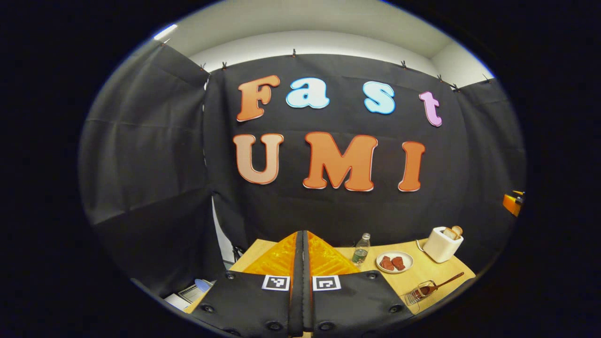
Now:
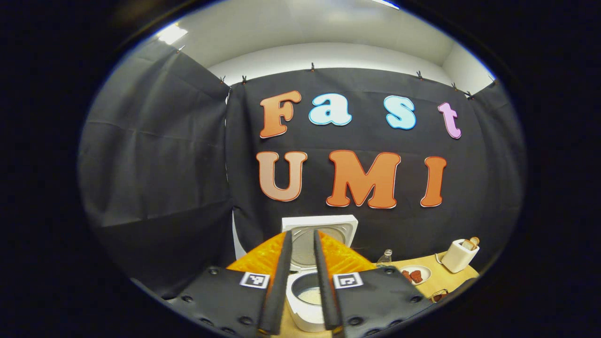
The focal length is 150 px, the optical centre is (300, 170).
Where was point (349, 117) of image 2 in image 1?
[327, 101]
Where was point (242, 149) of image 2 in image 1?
[219, 134]
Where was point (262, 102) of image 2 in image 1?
[240, 86]
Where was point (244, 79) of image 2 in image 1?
[224, 65]
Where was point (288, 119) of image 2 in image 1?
[266, 103]
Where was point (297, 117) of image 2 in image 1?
[274, 100]
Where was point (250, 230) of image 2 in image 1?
[230, 215]
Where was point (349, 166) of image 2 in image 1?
[325, 148]
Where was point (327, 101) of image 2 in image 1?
[306, 85]
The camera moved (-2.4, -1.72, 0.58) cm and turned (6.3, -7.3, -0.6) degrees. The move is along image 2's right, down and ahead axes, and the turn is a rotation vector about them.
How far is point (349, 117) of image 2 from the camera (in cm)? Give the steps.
In image 1: (327, 101)
Lens distortion: too large to triangulate
Estimated depth ≈ 71.2 cm
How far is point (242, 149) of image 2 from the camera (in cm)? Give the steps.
In image 1: (219, 134)
Lens distortion: too large to triangulate
Estimated depth ≈ 90.9 cm
